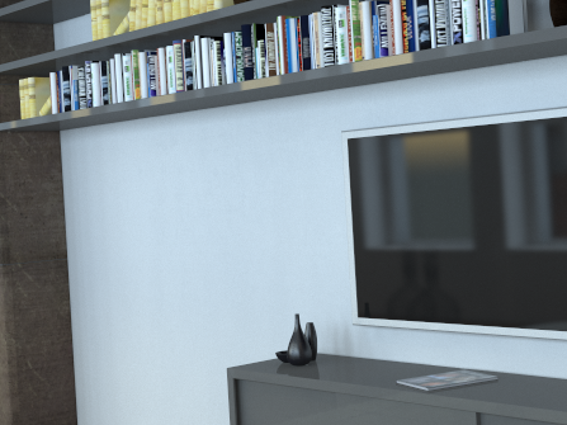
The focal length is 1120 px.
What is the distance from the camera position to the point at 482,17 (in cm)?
367

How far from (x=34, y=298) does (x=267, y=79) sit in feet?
8.51

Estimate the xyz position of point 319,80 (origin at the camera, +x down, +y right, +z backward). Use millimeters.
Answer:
(-508, 138, -4327)

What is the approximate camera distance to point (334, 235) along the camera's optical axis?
15.8ft

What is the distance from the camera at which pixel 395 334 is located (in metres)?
4.58

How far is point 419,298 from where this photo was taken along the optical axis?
173 inches

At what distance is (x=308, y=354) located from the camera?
4618 millimetres

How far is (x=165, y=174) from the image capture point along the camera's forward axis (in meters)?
5.79

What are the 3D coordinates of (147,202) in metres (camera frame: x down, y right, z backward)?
(-0.05, -0.70, -5.93)

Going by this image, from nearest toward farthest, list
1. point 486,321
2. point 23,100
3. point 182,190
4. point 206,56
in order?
point 486,321
point 206,56
point 182,190
point 23,100

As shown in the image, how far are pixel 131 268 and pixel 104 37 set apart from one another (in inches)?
50.4

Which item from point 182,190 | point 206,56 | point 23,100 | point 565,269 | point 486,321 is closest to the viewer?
point 565,269

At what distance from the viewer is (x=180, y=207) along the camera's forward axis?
18.7 ft

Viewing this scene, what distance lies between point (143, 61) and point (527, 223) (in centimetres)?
212

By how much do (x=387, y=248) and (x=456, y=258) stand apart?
1.20ft

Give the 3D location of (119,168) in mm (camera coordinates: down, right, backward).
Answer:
(-239, -875, -6117)

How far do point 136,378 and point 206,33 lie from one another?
6.59ft

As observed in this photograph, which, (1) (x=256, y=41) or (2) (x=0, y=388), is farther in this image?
(2) (x=0, y=388)

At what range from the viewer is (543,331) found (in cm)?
392

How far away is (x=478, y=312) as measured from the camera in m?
4.15

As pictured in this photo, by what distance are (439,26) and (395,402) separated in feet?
4.37

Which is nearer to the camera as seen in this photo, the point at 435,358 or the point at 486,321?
the point at 486,321

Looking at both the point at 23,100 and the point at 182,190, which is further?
the point at 23,100
